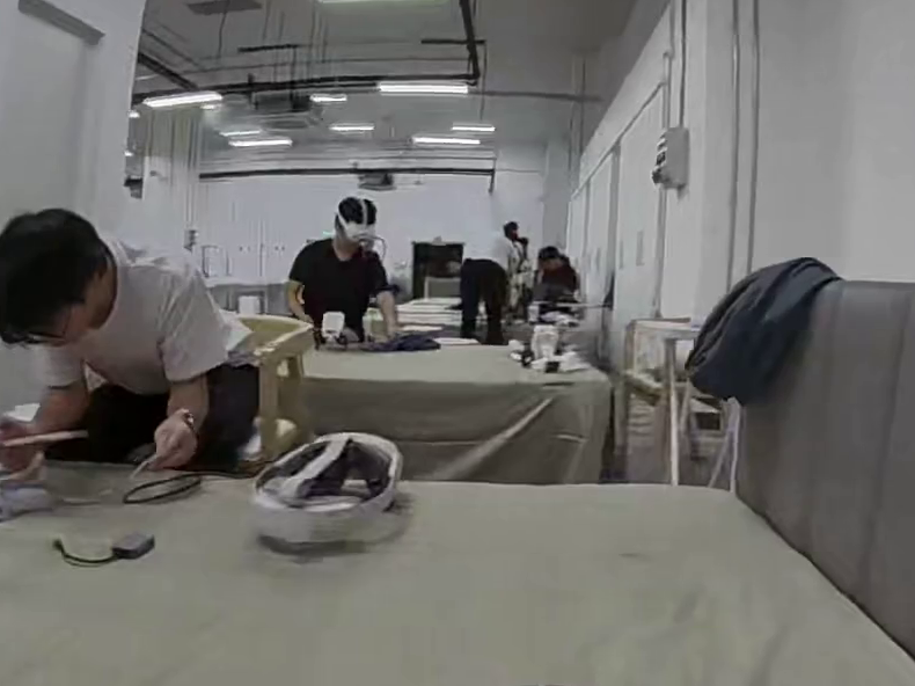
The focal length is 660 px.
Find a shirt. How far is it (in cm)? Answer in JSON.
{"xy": [341, 285], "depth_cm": 314.8}
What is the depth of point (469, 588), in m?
0.739
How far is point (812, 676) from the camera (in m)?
0.560
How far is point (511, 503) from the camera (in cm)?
104.3
